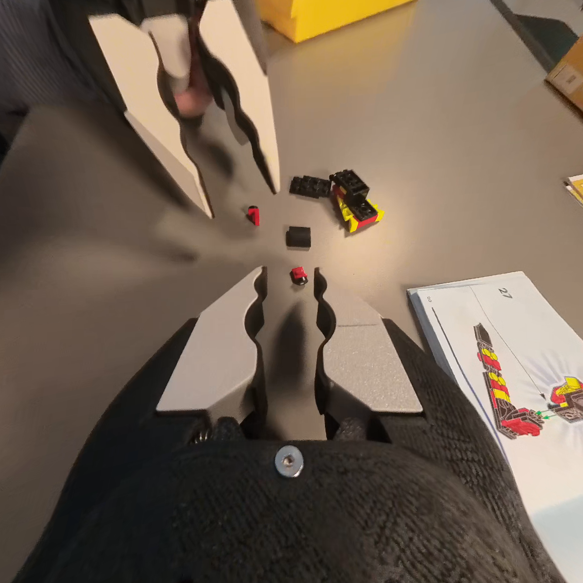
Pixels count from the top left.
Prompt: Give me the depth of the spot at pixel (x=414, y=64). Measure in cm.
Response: 30.2

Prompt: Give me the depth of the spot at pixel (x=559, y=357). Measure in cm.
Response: 15.8

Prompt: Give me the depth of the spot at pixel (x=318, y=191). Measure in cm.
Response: 19.8

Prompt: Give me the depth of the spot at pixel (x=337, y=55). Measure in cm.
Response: 29.2

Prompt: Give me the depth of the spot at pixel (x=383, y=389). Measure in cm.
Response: 6.9

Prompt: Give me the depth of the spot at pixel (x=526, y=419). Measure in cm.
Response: 13.8

